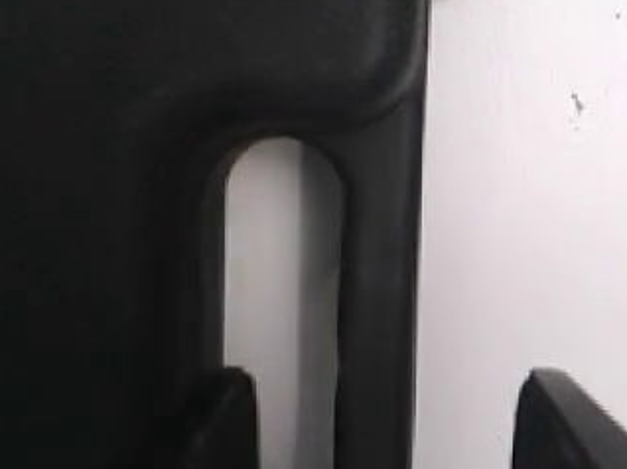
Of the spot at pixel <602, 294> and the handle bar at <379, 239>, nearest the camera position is the handle bar at <379, 239>.
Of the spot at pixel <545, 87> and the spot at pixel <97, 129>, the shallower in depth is the spot at pixel <97, 129>.
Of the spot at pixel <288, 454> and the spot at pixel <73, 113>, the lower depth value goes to the spot at pixel <73, 113>.
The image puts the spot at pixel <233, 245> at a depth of 8 inches.
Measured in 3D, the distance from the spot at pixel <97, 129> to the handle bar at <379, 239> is 2 inches.
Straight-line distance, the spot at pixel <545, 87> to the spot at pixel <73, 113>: 4 inches.
